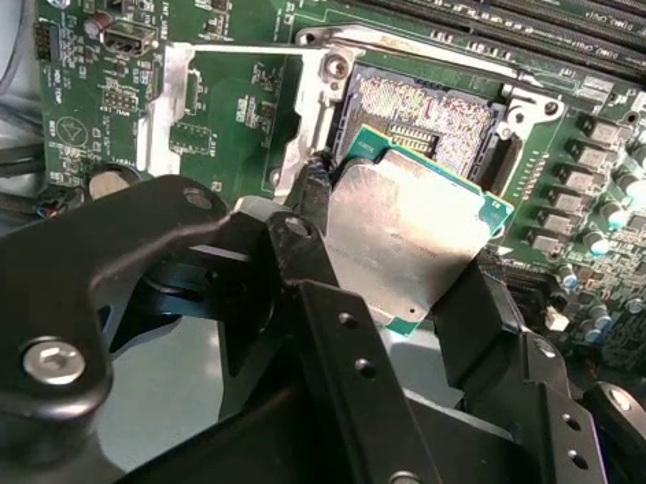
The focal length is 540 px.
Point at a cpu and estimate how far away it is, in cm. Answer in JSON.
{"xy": [402, 235], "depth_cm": 14.2}
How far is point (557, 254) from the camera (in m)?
0.243
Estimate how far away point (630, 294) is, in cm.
25.6
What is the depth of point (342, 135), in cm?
20.9
